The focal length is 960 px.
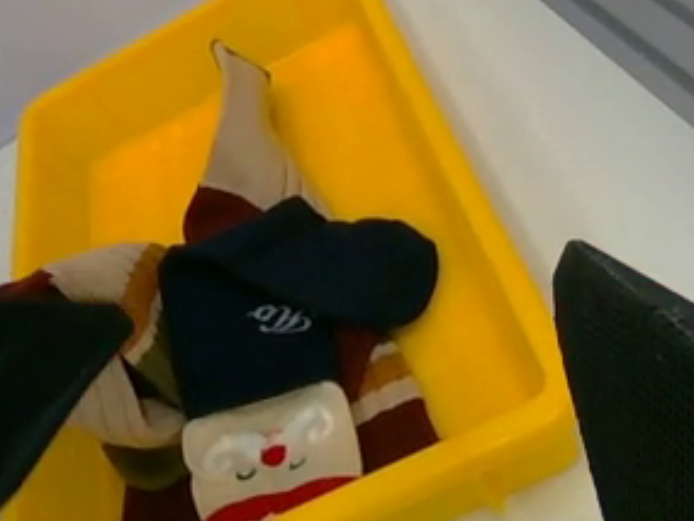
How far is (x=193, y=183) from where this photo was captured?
1.929 ft

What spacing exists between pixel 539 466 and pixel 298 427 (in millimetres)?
104

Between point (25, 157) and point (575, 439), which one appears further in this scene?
point (25, 157)

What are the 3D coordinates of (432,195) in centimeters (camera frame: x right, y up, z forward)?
(4.3, 3.4, 49.7)

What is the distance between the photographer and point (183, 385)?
1.425 ft

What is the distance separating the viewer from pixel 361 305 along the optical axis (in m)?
0.445

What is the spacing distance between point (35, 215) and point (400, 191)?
8.40 inches

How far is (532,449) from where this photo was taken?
0.342 m

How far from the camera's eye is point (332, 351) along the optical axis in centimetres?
43.9

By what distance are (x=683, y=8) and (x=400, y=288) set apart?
232 mm

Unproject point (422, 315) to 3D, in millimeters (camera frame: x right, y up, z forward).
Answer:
(35, -25, 457)

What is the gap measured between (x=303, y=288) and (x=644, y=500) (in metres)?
0.333

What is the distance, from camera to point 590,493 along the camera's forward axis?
379mm

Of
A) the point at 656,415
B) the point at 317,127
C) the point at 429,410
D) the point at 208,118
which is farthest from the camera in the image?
the point at 208,118

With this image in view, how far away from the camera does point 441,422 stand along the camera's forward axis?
42.0cm

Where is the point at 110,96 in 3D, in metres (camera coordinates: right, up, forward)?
(-0.157, 0.109, 0.615)

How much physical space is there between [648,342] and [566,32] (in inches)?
17.35

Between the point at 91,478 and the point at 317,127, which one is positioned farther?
the point at 317,127

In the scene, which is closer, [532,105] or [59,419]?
[59,419]

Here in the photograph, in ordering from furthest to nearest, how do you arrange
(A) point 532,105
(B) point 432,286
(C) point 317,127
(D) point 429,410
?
1. (C) point 317,127
2. (A) point 532,105
3. (B) point 432,286
4. (D) point 429,410

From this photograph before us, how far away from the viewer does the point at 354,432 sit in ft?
1.352

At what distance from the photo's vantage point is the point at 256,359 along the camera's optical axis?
17.26 inches

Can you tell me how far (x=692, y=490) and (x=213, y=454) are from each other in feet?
1.090
